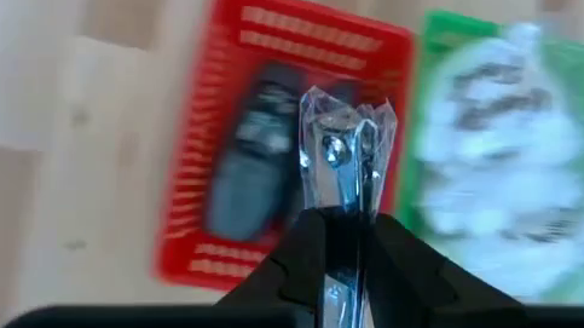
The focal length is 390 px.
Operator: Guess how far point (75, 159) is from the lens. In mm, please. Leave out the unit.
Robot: 238
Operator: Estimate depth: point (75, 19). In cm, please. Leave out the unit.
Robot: 24.0
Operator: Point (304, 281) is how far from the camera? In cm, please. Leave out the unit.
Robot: 6.6
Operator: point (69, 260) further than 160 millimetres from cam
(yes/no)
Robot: yes
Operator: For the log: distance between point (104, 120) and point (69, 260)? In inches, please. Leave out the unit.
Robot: 3.3
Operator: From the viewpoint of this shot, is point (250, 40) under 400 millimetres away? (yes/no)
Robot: yes
